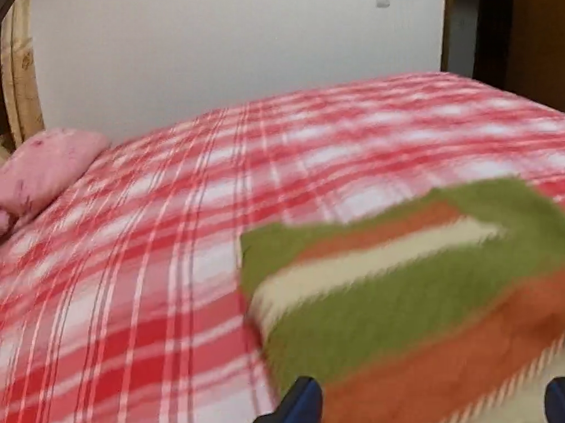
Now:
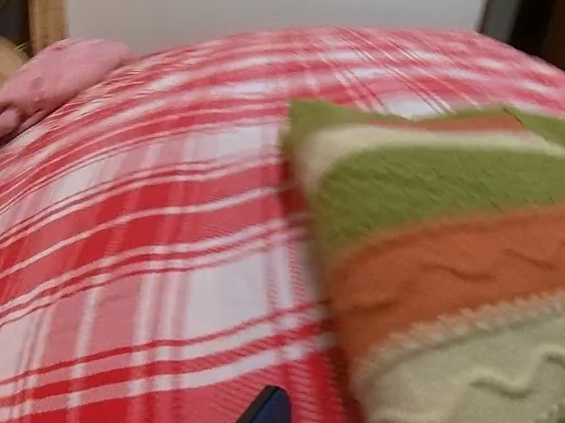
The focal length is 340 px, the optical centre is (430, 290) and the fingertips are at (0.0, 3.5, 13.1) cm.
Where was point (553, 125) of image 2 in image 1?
[498, 192]
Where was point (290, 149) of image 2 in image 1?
[246, 293]
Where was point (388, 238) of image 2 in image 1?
[332, 390]
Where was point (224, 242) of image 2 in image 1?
[217, 377]
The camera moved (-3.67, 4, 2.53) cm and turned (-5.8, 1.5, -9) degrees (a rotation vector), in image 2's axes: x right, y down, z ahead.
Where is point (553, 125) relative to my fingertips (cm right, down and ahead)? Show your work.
Same point in image 1: (498, 192)
Lens distortion: too large to triangulate
Depth ≈ 23.4 cm
Right of the camera ≈ 9.8 cm
Down from the camera ≈ -13.1 cm
Offset = (right, down, depth) - fingertips = (9.8, -13.1, 23.4) - (0.0, 3.5, 13.1) = (9.8, -16.6, 10.3) cm
If I closed now, would that point be between the fingertips? no
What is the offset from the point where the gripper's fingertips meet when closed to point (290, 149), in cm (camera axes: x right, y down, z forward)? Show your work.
Same point in image 1: (246, 293)
Lens distortion: too large to triangulate
Depth ≈ 18.6 cm
Right of the camera ≈ -8.7 cm
Down from the camera ≈ -8.8 cm
Offset = (right, down, depth) - fingertips = (-8.7, -8.8, 18.6) - (0.0, 3.5, 13.1) = (-8.7, -12.3, 5.5) cm
If I closed now, would that point be between the fingertips? no
